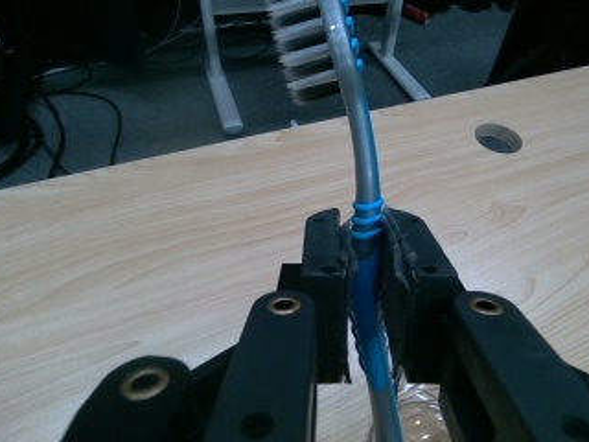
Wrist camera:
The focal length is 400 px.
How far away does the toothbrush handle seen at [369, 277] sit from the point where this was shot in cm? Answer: 9.9 centimetres
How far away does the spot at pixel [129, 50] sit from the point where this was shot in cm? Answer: 152.0 centimetres
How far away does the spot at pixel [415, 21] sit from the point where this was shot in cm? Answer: 196.9 centimetres
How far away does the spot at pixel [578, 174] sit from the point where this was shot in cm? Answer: 37.3 centimetres
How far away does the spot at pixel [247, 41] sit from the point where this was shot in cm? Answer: 180.6 centimetres
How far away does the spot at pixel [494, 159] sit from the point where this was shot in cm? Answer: 38.4 centimetres
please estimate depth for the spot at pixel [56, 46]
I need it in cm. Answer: 159.1 centimetres
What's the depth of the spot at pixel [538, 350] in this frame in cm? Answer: 5.8 centimetres
